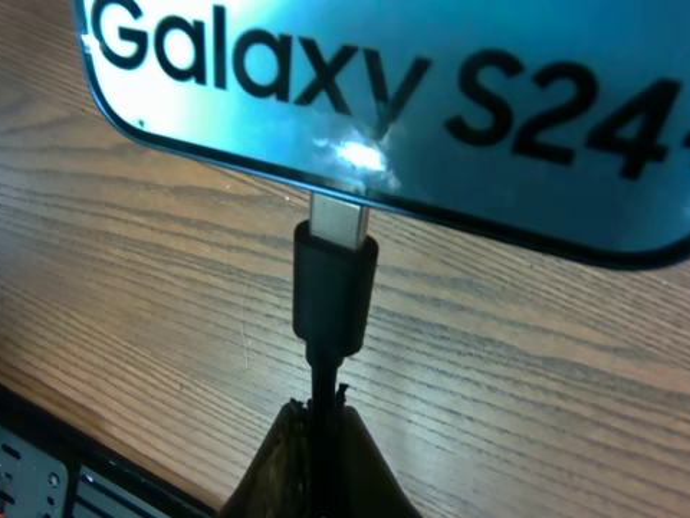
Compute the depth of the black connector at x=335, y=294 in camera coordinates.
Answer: 0.080 metres
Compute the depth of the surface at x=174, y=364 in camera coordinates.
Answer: 0.271 metres
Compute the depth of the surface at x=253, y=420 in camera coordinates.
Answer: 0.266 metres
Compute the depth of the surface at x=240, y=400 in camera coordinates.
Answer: 0.264 metres
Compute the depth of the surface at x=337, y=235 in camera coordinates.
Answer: 0.076 metres
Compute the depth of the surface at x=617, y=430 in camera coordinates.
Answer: 0.211 metres
